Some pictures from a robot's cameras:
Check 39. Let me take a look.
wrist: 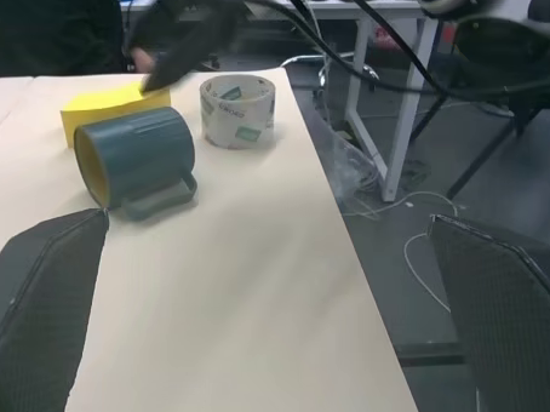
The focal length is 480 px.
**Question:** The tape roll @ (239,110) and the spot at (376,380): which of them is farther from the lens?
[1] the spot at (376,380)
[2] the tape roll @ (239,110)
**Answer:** [2]

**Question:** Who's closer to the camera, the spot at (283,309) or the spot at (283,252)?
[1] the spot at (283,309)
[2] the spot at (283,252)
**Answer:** [1]

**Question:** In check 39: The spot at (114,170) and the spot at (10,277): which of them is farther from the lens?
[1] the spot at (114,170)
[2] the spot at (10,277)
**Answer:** [1]

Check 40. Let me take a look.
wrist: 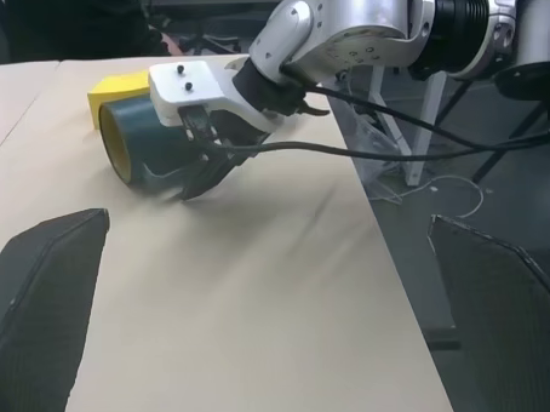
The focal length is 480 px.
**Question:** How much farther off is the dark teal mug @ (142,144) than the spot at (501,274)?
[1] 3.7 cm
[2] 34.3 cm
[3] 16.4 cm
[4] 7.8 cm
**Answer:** [2]

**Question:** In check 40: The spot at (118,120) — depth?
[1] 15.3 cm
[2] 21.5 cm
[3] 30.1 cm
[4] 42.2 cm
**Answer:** [4]

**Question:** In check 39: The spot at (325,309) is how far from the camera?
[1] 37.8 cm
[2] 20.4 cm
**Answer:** [1]

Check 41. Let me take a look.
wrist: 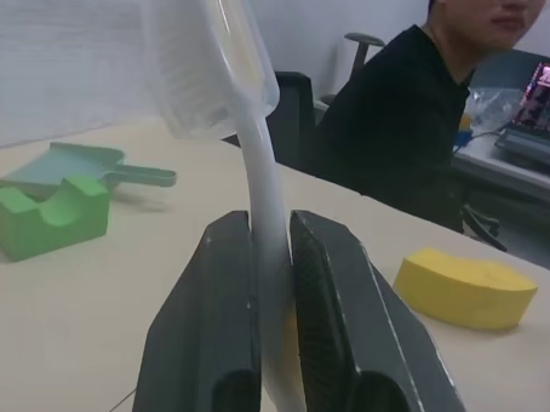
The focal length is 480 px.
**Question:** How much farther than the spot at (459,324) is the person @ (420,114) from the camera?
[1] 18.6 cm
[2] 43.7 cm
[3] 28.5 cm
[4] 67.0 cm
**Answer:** [2]

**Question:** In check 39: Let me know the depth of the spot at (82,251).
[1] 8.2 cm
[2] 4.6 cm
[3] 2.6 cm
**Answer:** [1]

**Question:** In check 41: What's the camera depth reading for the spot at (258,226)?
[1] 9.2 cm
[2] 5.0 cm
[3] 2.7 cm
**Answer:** [1]

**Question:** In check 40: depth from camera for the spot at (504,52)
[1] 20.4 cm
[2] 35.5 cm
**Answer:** [2]

